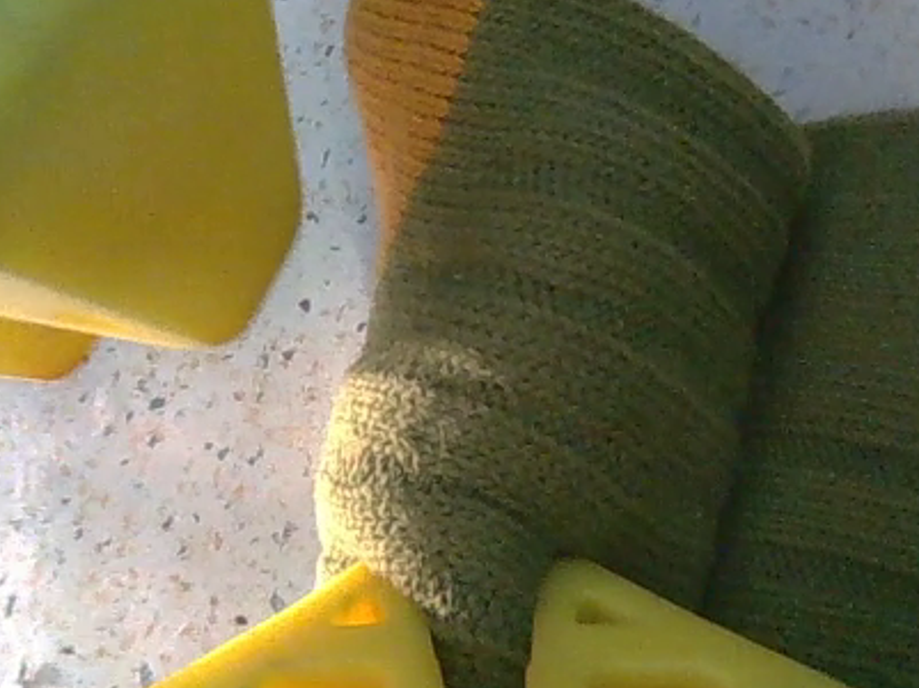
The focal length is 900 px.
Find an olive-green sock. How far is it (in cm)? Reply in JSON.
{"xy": [571, 349], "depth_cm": 8.9}
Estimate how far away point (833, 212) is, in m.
0.114
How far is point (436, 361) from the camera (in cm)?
9.1
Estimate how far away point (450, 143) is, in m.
0.102
